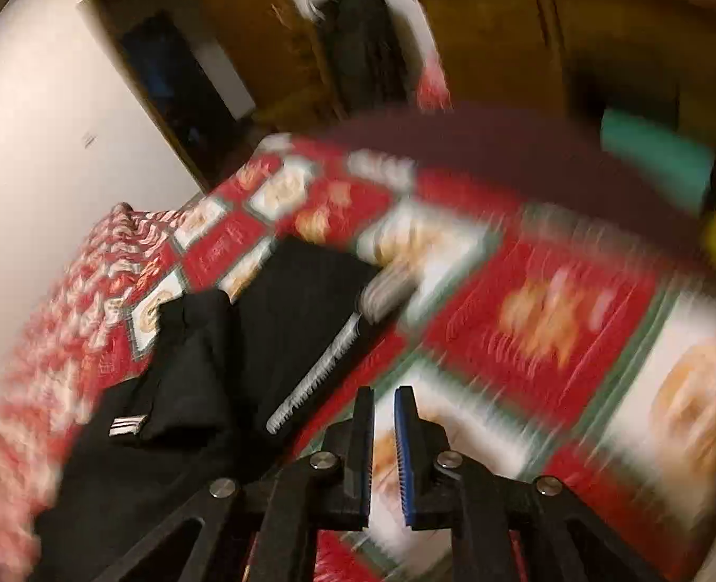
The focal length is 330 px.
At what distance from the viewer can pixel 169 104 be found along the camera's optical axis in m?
2.600

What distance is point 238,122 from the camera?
133.04 inches

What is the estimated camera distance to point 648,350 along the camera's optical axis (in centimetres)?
10.5

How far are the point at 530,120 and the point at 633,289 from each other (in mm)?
236

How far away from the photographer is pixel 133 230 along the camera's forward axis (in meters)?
0.812

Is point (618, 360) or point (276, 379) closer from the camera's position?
point (618, 360)

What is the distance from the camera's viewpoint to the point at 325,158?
0.337m

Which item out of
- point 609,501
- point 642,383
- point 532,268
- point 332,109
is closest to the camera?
point 609,501

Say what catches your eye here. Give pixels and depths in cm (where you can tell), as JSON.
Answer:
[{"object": "dark doorway", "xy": [175, 80], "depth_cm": 258.7}, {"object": "pants", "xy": [207, 371]}]

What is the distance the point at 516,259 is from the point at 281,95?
90.85 inches

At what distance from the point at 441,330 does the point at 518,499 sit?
0.343ft

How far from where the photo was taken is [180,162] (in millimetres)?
1955

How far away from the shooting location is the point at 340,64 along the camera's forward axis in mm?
1328

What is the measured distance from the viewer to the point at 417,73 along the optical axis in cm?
125.6

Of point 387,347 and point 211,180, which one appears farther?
point 211,180

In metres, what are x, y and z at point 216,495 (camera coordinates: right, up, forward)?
(-0.035, -0.047, 0.061)

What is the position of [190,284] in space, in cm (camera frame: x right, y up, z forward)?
(-16.8, 0.8, 29.5)

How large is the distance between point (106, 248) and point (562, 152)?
95.2 centimetres
